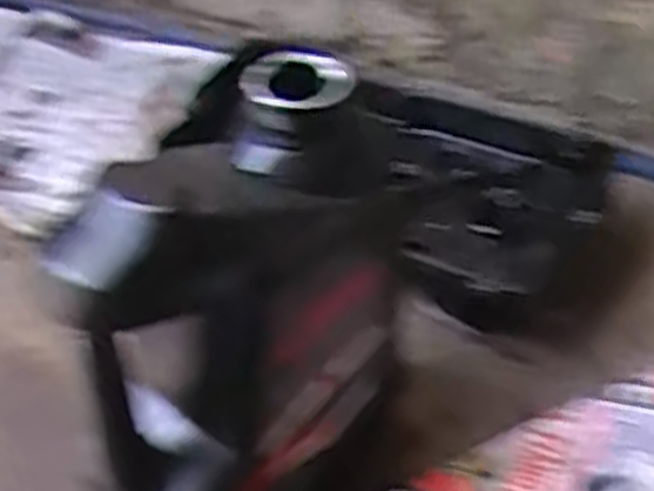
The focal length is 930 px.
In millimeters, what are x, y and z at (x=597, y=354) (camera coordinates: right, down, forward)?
(206, 83, 714)

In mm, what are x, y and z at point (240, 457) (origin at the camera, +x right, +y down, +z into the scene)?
(-47, 115, 507)

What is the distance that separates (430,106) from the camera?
87.3 cm

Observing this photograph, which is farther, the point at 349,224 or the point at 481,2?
the point at 481,2

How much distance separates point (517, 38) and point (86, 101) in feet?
1.394

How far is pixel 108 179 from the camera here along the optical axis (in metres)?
0.410

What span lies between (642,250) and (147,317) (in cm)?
48.3

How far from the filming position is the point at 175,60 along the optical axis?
3.116ft

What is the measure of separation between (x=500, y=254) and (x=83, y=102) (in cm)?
46.6

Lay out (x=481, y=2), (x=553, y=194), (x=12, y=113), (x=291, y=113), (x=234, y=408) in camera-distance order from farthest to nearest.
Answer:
(x=12, y=113) → (x=481, y=2) → (x=553, y=194) → (x=234, y=408) → (x=291, y=113)

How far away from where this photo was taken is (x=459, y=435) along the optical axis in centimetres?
64.7

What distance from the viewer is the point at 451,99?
0.838 meters

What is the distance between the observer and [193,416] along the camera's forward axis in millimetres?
515

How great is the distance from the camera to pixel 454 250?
2.294ft

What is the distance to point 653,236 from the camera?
2.520 ft

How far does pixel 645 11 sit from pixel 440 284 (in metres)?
0.281

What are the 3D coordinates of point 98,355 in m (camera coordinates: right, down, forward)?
(-0.106, 0.051, 0.433)

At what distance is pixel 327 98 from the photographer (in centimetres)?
44.6

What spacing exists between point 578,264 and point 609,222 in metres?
0.048

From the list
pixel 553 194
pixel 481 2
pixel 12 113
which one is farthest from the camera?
pixel 12 113

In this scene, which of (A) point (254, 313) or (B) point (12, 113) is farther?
(B) point (12, 113)

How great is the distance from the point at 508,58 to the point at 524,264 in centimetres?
23.2

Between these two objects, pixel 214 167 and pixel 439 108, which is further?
pixel 439 108
